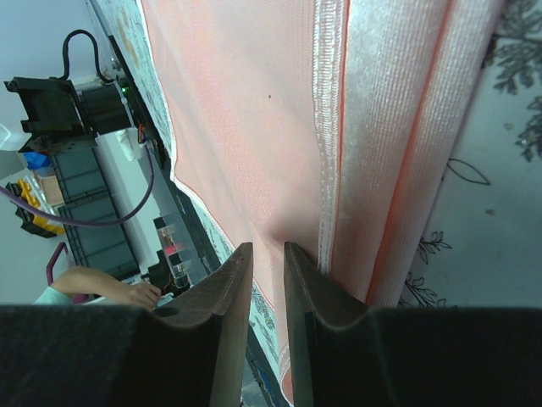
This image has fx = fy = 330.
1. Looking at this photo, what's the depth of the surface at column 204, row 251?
16.2in
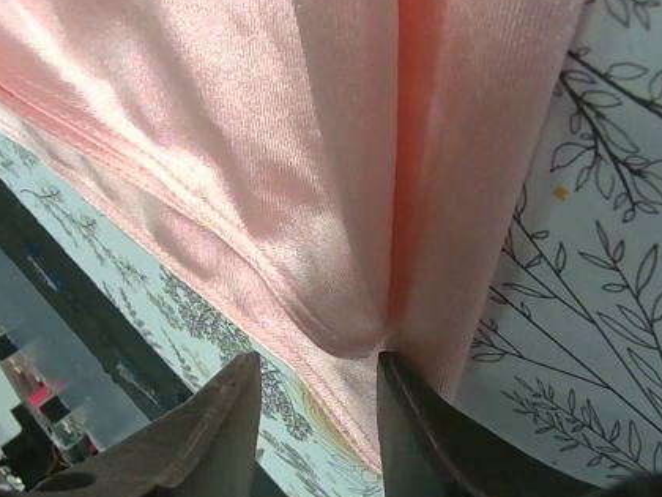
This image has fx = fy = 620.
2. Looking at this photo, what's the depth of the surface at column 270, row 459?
10.4in
